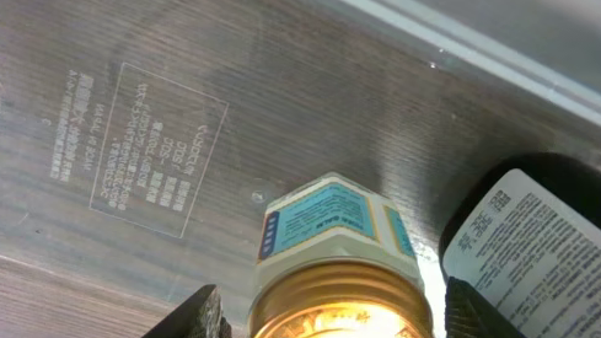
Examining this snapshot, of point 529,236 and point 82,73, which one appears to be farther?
point 82,73

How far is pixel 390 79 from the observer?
110 mm

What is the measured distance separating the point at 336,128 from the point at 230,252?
2.17 inches

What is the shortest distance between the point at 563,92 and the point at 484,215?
4.4 cm

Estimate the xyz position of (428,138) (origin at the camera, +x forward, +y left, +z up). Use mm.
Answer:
(117, -38, 9)

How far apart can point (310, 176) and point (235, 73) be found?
3.7 cm

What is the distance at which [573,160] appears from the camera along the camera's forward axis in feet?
0.381

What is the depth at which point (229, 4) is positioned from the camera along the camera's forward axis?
4.02 inches

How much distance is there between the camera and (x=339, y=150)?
4.67 inches

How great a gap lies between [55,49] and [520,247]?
127 millimetres

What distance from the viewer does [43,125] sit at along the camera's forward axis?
0.381 ft

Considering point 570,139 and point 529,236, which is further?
point 570,139

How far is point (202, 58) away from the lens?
0.108 meters

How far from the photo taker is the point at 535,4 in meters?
0.101

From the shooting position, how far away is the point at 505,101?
4.42 inches

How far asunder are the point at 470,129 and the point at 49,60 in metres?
0.119

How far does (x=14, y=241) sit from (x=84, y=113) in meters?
0.055

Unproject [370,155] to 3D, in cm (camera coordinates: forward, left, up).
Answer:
(11.9, -2.1, 0.4)

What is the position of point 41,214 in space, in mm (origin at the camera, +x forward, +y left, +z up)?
(129, 82, -14)

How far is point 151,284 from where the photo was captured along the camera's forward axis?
14.1 cm
